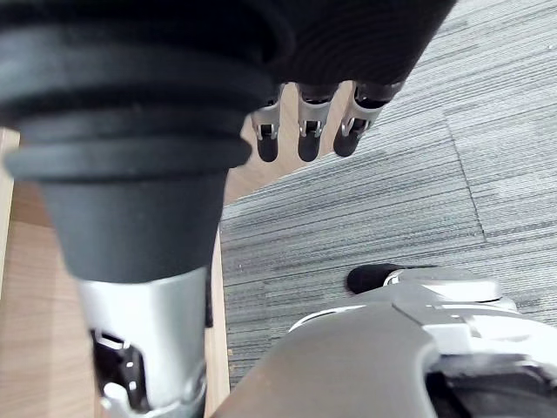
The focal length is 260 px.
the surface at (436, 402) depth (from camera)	6.7 centimetres
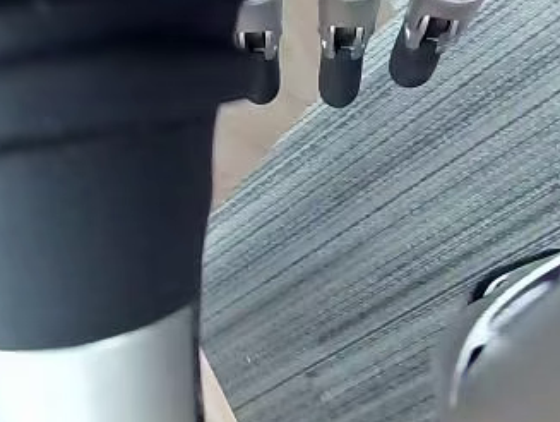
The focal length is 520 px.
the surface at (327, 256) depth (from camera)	63.1 centimetres
